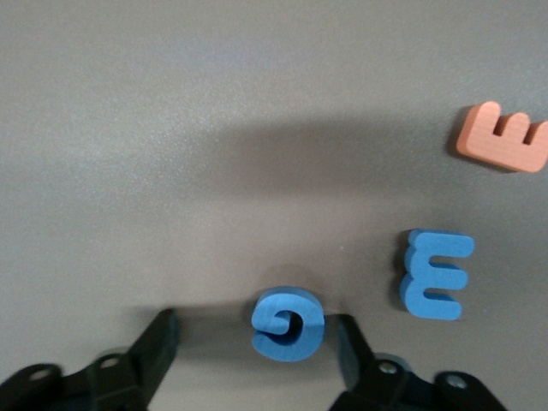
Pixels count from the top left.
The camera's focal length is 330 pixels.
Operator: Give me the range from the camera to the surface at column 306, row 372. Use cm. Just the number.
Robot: 15.2
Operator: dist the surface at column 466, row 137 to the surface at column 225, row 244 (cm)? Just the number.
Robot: 10.5
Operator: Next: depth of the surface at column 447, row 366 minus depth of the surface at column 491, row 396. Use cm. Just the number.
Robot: 5.5
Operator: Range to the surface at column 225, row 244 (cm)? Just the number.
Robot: 14.3
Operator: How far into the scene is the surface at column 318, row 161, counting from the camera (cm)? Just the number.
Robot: 13.6
